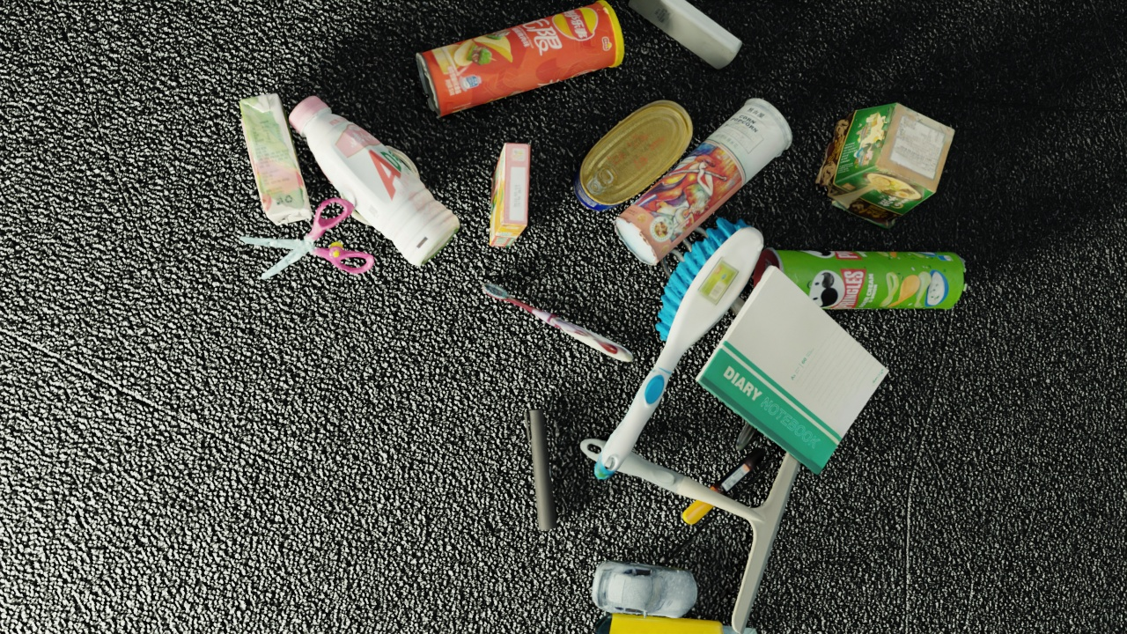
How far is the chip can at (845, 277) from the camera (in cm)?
93.6
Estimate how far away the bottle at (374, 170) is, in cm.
82.4
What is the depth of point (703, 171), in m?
0.87
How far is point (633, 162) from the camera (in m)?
0.88
